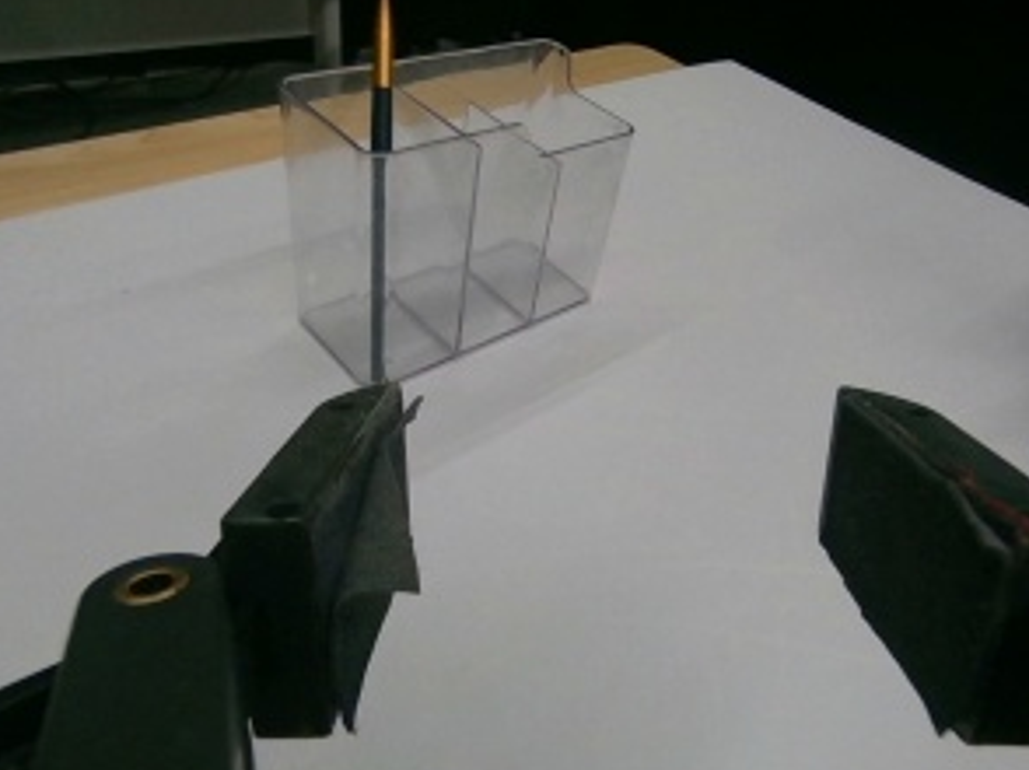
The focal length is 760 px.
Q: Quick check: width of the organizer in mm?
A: 132 mm.
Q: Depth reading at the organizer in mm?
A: 266 mm.
